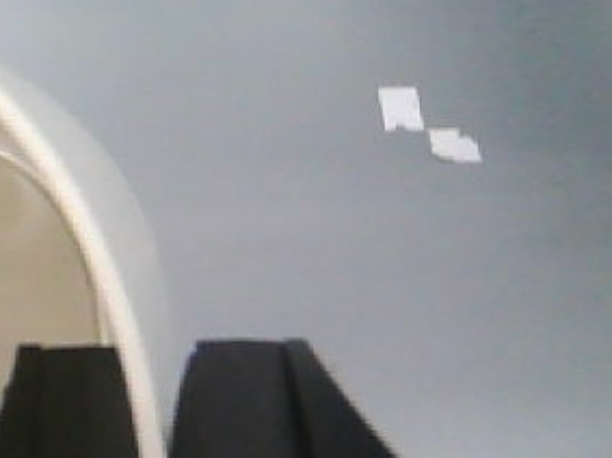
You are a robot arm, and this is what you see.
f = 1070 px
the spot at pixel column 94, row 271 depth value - 0.3 feet
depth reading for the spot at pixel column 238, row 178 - 4.1 feet
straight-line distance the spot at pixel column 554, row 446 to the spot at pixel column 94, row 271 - 3.5 feet
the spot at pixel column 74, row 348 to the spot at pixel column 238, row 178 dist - 3.8 feet
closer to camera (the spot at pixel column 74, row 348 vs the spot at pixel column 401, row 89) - the spot at pixel column 74, row 348
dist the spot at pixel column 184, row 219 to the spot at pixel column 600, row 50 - 1.9 feet
